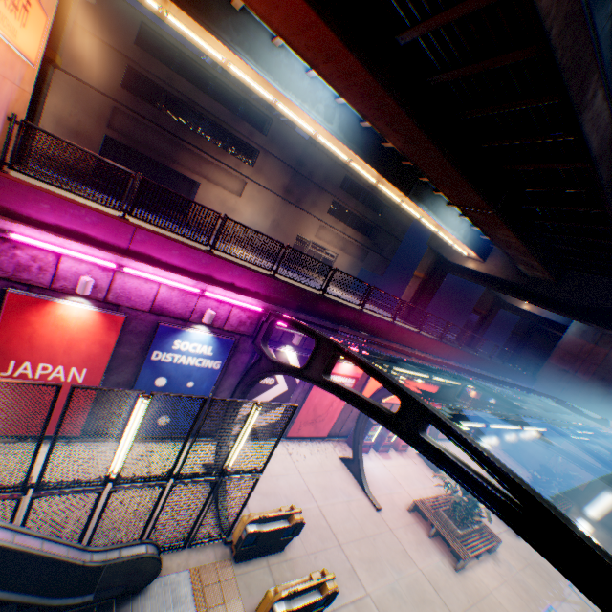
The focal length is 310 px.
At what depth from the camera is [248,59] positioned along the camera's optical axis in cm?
1189

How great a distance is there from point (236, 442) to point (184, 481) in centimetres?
149

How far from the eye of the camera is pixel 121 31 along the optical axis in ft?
69.4

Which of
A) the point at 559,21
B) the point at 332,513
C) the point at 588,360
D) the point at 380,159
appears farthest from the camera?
the point at 588,360

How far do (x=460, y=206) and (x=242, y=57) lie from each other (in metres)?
11.8

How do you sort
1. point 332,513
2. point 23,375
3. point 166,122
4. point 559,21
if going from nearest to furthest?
1. point 559,21
2. point 23,375
3. point 332,513
4. point 166,122

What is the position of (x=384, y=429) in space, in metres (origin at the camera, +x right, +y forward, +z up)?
(4.51, 17.48, -7.08)

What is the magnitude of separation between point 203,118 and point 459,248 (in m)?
24.1

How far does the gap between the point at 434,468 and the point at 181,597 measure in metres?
15.9

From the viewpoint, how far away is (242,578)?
8320mm

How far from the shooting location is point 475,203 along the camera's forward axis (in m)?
14.2

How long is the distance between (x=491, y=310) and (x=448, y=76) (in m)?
35.3

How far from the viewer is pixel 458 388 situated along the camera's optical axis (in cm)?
1190

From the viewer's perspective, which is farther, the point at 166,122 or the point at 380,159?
the point at 166,122

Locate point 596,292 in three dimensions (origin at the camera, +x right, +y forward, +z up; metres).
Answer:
(18.33, 19.33, 0.88)

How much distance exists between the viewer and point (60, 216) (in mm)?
7426

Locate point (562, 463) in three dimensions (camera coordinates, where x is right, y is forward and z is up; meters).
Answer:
(21.25, 25.33, -13.02)

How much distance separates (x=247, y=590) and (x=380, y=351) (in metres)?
9.33

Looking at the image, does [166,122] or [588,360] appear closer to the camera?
[166,122]

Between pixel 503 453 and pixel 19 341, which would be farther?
pixel 503 453

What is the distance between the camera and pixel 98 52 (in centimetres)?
2102

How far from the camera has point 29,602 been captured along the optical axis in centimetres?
566

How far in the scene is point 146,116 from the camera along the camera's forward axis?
2362cm
